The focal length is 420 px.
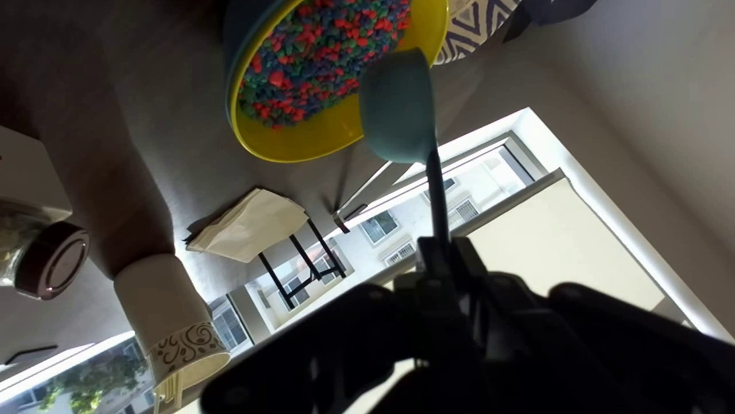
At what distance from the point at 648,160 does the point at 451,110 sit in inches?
50.54

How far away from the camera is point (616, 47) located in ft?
5.146

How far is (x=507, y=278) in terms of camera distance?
130 millimetres

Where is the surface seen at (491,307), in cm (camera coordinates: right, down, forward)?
(3.4, 2.7, 11.9)

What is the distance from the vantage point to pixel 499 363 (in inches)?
3.92

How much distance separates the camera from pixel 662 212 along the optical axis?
1516 millimetres

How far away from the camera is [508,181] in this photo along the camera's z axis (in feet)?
6.577

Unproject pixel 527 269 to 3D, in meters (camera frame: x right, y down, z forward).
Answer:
(0.583, 0.222, 1.563)

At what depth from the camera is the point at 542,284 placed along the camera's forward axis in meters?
1.541

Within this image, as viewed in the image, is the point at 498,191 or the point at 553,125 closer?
the point at 553,125

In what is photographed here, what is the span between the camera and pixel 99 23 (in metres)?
0.252

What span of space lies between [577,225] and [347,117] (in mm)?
1531

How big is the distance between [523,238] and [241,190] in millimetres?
1338

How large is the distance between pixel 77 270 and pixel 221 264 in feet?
1.451

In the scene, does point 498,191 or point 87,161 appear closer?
point 87,161

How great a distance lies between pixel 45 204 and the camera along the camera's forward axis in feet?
0.821

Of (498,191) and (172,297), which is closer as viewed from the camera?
(172,297)
